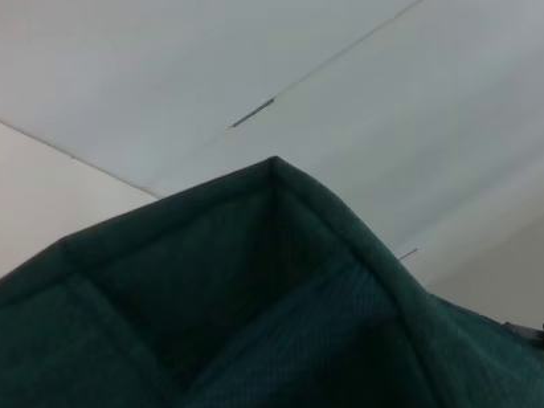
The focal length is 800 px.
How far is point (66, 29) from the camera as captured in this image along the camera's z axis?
50.0 centimetres

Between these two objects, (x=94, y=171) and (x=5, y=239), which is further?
(x=94, y=171)

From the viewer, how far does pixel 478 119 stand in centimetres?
92.3

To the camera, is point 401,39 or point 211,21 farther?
point 401,39

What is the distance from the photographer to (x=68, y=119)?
0.58 meters

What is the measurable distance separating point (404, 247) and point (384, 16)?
0.68 m

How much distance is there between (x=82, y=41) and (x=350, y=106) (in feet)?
1.01

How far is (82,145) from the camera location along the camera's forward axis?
24.51 inches

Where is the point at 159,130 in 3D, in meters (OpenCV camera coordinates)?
(-0.090, -0.059, 0.650)

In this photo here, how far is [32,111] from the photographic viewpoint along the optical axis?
0.56 m

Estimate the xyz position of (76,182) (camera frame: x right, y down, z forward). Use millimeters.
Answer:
(-149, -17, 621)

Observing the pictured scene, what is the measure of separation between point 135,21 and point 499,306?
1227 millimetres

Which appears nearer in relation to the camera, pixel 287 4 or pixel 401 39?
pixel 287 4

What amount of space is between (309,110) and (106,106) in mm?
206

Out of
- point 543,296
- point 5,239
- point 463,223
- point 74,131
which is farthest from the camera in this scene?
point 543,296

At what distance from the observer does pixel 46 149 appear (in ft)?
1.98

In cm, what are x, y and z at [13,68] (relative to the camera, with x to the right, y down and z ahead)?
(-16.1, -8.5, 51.1)

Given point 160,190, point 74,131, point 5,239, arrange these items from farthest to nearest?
point 160,190 > point 74,131 > point 5,239

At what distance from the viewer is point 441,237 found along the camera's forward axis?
1.33m

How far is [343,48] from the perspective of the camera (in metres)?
0.65

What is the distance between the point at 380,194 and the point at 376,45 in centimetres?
35.6

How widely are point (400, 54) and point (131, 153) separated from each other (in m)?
0.25

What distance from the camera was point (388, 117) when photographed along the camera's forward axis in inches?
32.01
